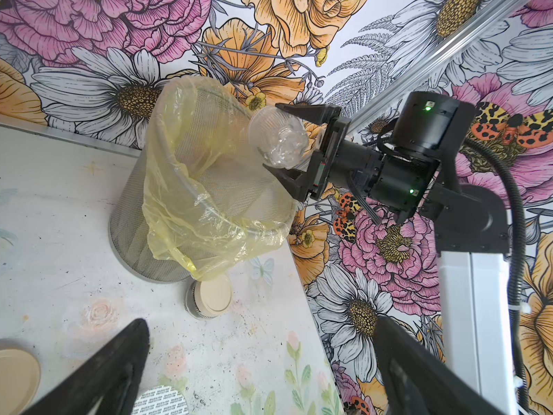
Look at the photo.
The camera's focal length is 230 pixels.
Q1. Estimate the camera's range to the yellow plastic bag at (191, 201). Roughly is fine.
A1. About 25 cm.

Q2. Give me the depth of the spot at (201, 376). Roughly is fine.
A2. Its depth is about 43 cm.

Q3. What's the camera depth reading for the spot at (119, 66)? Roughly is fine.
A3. 40 cm.

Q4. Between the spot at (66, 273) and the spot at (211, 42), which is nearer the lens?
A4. The spot at (66, 273) is in front.

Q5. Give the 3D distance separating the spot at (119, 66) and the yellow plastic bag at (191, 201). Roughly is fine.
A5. It comes to 34 cm.

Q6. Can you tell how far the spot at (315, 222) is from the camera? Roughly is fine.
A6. It's about 86 cm away.

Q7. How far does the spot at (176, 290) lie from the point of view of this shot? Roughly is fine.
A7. 47 cm from the camera.

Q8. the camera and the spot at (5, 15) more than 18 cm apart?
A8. yes

